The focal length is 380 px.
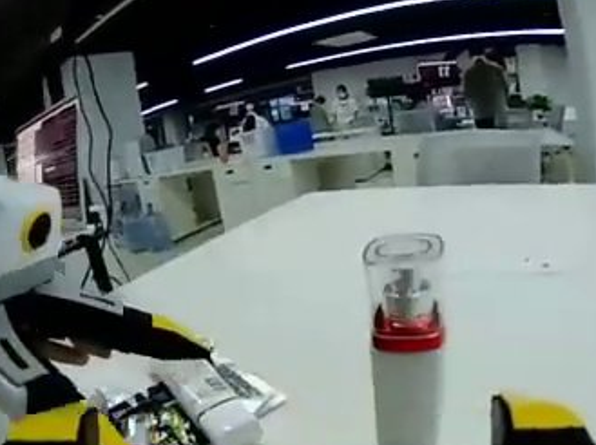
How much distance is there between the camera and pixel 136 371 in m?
0.385

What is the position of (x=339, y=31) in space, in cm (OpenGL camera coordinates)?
(60.9, 279.4, -503.6)

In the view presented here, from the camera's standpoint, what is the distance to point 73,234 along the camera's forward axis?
56.3 cm

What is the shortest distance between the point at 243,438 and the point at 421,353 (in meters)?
0.165

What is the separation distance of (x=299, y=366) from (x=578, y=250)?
0.462m

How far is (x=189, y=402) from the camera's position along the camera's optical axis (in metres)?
0.285

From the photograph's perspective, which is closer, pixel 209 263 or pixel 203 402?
pixel 203 402

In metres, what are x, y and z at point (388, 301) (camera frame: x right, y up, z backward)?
(0.044, -0.038, -0.178)

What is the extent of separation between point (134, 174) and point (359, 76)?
339.7cm

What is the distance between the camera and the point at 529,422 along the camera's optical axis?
0.232ft

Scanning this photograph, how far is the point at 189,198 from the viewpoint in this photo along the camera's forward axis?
3.984 meters

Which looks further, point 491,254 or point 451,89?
point 451,89

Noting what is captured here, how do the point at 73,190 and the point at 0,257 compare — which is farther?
the point at 73,190

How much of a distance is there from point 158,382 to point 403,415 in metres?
0.284

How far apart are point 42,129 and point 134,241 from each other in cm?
308.0

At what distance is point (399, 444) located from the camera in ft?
0.613

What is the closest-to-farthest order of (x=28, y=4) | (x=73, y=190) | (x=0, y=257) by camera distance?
(x=0, y=257)
(x=28, y=4)
(x=73, y=190)

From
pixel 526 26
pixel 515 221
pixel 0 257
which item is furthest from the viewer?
pixel 526 26

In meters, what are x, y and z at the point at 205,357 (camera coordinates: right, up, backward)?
(-0.068, -0.100, -0.263)

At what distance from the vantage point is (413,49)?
4.899 m

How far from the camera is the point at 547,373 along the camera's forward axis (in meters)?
0.264

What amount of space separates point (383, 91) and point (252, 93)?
188.9 cm

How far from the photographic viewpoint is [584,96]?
1.968 meters
